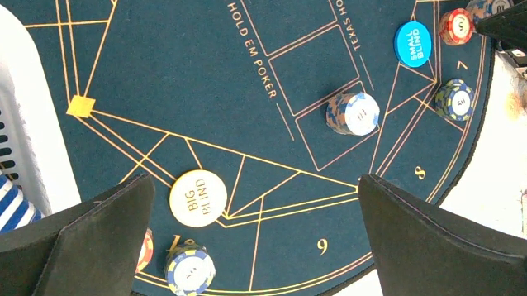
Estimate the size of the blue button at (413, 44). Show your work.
True size ≈ 5.0 cm
Endpoints: (413, 21), (413, 67)
Apparent size = 67 - 21 = 46 px
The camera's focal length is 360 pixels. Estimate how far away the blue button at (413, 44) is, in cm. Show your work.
Distance from the camera = focal length · true size / apparent size = 360 · 5.0 / 46 = 39.1 cm
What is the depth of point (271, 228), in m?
0.347
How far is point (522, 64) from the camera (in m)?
0.451
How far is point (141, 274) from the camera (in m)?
0.302
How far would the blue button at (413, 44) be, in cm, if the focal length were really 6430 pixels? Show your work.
Distance from the camera = focal length · true size / apparent size = 6430 · 5.0 / 46 = 698.9 cm
